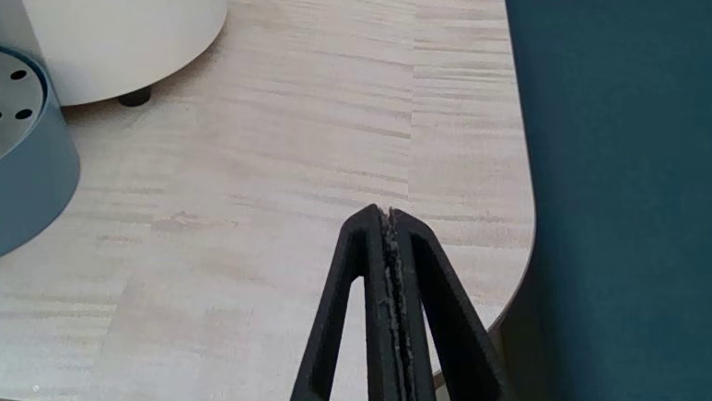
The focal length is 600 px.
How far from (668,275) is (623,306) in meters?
0.076

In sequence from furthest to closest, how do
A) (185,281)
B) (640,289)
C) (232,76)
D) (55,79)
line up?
(640,289) > (232,76) > (55,79) > (185,281)

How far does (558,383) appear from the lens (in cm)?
58.9

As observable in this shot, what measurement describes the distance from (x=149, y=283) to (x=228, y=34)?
0.702ft

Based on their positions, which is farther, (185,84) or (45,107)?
(185,84)

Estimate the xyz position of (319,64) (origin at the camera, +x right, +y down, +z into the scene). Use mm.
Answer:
(-25, -89, 402)

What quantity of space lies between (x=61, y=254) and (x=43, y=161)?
1.81 inches

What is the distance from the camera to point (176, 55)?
363 mm

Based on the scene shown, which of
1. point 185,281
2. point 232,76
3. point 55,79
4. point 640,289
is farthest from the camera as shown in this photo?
point 640,289

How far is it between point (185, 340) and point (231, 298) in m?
0.029

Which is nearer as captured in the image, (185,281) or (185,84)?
(185,281)

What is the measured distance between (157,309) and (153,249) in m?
0.036

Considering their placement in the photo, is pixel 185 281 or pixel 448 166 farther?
pixel 448 166

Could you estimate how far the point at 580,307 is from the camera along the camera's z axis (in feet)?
2.070

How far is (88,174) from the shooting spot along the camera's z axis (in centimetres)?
32.4

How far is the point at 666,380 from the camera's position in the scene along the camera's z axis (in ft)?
1.882

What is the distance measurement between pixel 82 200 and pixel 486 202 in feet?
0.706

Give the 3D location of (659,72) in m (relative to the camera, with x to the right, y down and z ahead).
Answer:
(0.456, -0.191, 0.933)

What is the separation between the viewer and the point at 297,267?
0.939ft

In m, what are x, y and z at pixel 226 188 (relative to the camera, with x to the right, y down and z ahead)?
(-0.071, -0.006, 0.320)

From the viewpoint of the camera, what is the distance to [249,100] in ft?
1.224

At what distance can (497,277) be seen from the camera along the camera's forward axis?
0.288 m

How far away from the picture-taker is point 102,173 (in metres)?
0.325
